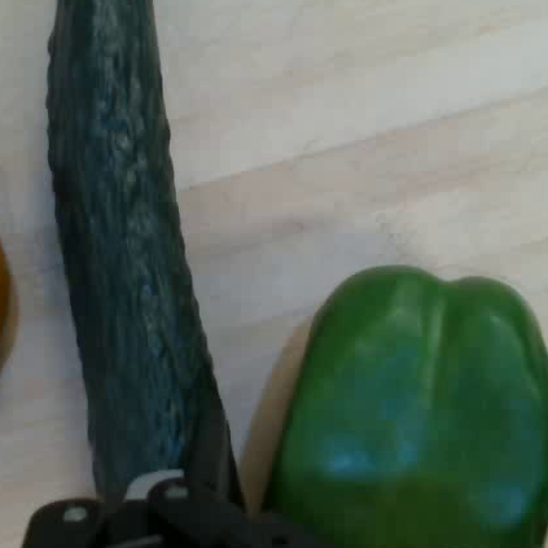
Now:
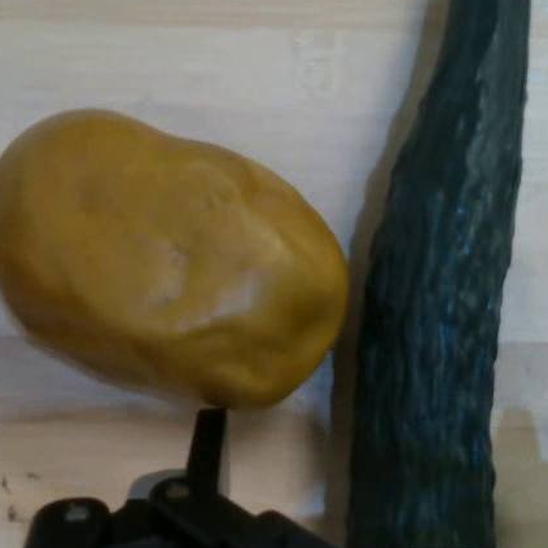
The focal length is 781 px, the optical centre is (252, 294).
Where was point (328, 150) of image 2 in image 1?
[10, 66]
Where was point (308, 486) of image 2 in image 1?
[60, 352]
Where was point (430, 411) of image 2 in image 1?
[107, 242]
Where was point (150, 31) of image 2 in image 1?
out of view
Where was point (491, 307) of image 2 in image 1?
[145, 145]
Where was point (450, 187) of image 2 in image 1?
[81, 54]
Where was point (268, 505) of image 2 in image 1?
[28, 379]
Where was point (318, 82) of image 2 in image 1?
out of view
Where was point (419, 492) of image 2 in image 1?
[111, 311]
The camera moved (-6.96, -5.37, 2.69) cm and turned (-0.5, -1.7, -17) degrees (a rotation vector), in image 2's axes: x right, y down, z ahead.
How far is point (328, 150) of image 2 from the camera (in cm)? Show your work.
Match in image 1: (10, 66)
Lens distortion: small
Without the rotation = (10, 66) rotated by (0.5, 1.7, 17) degrees = (112, 3)
Parallax in x = 112 - 328 = -216 px
Pixels from centre = 112 - 252 = -140 px
Depth = (focal length * move right - pixels from centre * move ahead) / parallax = (781 * (-6.96) - (-140) * 2.69) / (-216) = (-5435.76 - (-376.6)) / (-216) = -5059.16 / (-216) = 23.4 cm
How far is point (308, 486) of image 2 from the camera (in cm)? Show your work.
Match in image 1: (60, 352)
Lens distortion: small
Without the rotation = (60, 352) rotated by (0.5, 1.7, 17) degrees = (77, 290)
Parallax in x = 77 - 308 = -231 px
Pixels from centre = 77 - 252 = -175 px
Depth = (focal length * move right - pixels from centre * move ahead) / parallax = (781 * (-6.96) - (-175) * 2.69) / (-231) = (-5435.76 - (-470.75)) / (-231) = -4965.01 / (-231) = 21.5 cm
